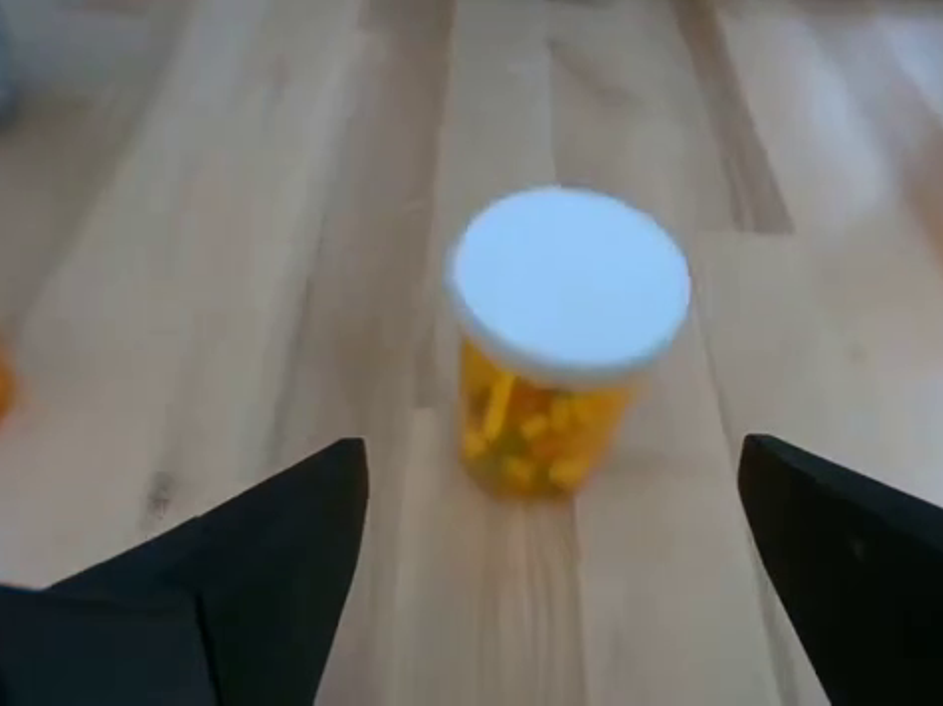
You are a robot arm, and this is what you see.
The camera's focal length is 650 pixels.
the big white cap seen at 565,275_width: 4.4 cm.
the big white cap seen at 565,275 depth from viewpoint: 12.1 cm.
